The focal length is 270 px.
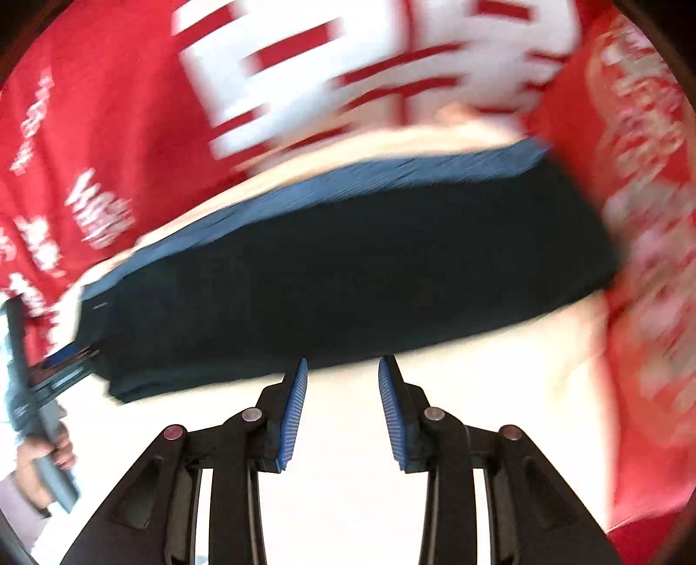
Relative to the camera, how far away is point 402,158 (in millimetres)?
223

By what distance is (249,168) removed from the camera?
0.25m

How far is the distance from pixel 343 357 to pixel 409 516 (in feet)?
0.48

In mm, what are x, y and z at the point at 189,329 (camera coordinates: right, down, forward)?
(-159, 34, 248)

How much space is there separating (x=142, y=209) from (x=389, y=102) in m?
0.33

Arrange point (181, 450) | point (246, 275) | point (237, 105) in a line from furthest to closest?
1. point (246, 275)
2. point (237, 105)
3. point (181, 450)

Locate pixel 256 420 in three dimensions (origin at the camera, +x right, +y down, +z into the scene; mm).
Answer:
(-27, 40, 77)

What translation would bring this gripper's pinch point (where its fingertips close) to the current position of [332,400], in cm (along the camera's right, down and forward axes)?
(-0.8, 4.3, 6.6)

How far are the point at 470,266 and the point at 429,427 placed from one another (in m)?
0.15

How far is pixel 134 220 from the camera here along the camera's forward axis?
0.945ft

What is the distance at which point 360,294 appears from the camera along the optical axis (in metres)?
0.21

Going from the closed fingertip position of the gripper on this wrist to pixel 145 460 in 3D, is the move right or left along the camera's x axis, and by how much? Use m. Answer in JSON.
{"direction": "left", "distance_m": 0.061}

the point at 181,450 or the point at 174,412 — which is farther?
the point at 174,412

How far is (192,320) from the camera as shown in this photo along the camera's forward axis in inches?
9.83

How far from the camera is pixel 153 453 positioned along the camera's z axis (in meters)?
0.06

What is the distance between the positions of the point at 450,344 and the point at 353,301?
0.08 meters

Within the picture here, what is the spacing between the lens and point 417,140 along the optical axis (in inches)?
8.71

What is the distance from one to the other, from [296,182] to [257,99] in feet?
0.33

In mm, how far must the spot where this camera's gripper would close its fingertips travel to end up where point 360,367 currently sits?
70

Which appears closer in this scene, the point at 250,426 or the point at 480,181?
the point at 250,426

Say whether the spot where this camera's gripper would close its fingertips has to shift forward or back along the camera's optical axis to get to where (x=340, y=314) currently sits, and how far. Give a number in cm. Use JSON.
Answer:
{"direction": "forward", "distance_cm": 7.8}

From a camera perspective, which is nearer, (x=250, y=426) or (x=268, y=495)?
(x=250, y=426)

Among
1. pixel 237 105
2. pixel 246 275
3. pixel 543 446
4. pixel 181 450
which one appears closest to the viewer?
pixel 181 450

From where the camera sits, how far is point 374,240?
0.21m

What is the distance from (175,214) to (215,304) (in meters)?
0.17

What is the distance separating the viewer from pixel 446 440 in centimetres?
6.6

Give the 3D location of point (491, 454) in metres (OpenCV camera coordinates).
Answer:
(0.047, 0.049, 0.063)
